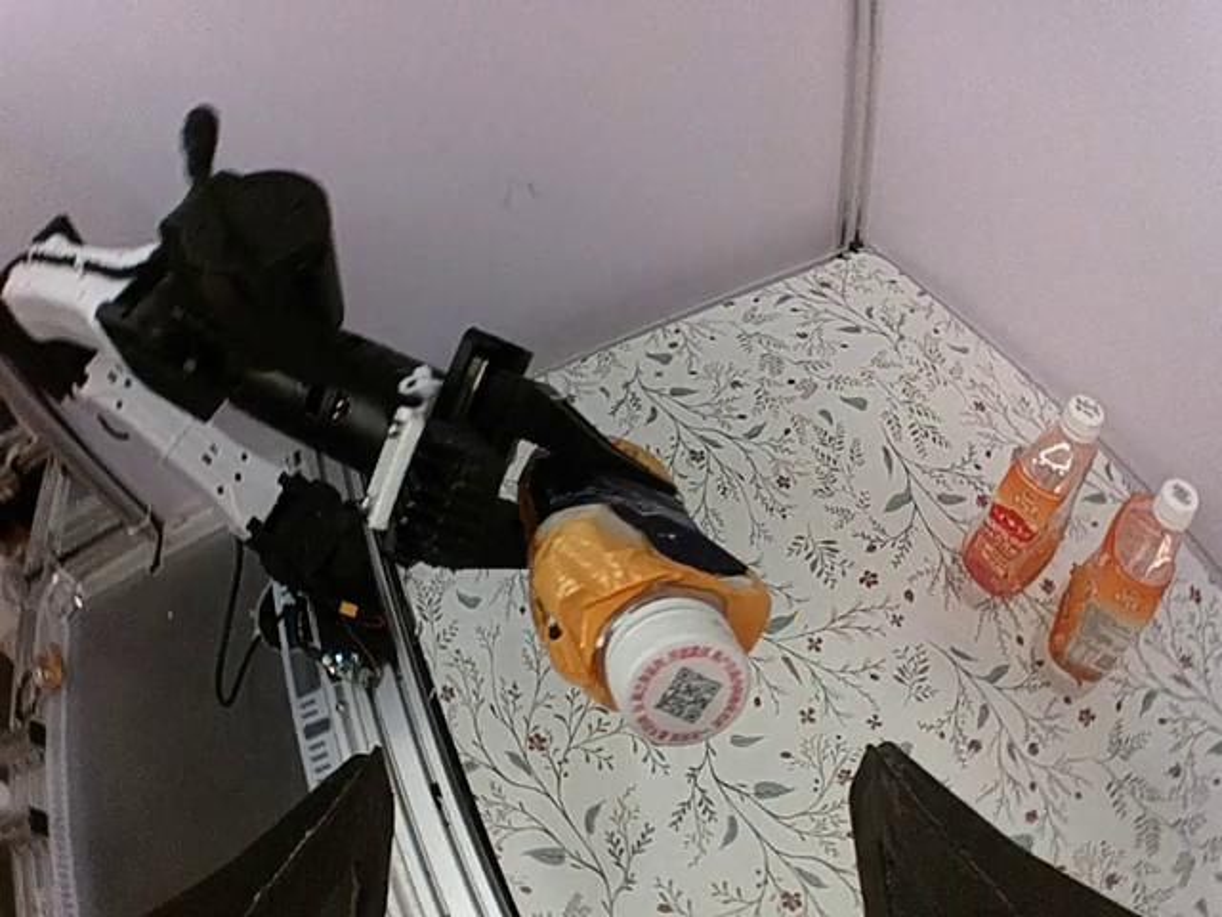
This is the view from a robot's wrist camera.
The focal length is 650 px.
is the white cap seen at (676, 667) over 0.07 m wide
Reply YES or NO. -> NO
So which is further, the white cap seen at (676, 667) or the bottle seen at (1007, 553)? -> the bottle
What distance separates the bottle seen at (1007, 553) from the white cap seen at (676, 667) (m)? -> ~0.420 m
